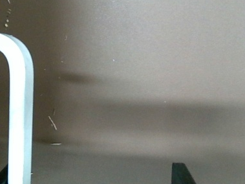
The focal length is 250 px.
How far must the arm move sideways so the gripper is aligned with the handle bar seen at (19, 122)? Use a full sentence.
The arm's lateral step to align the jaws with the handle bar seen at (19, 122) is 3.4 centimeters to the left.
